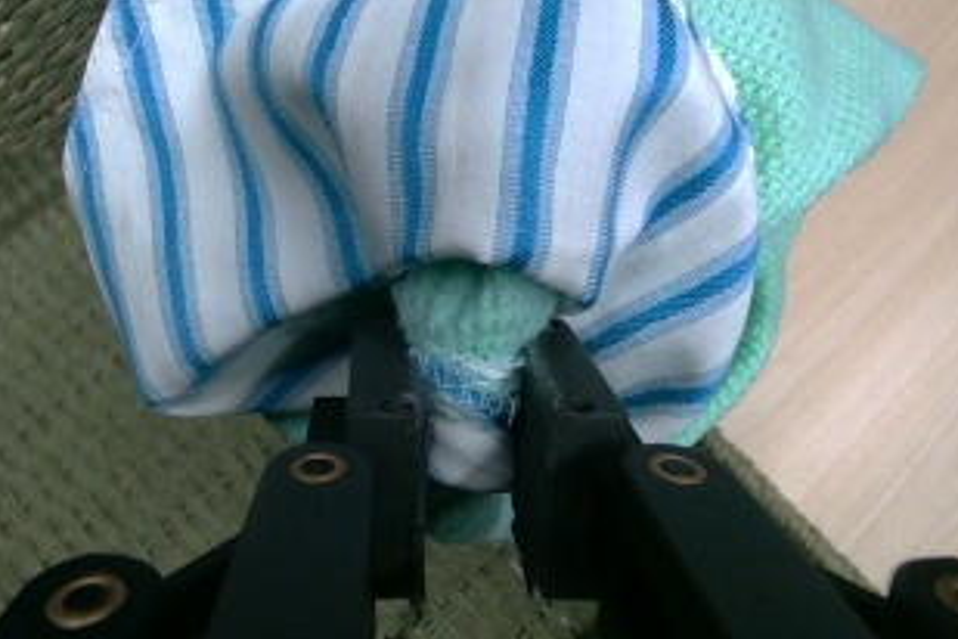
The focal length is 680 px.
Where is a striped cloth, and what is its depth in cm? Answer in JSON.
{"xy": [367, 110], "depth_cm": 7.9}
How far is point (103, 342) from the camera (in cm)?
30.5
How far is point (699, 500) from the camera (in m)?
0.065
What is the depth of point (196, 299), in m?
0.098
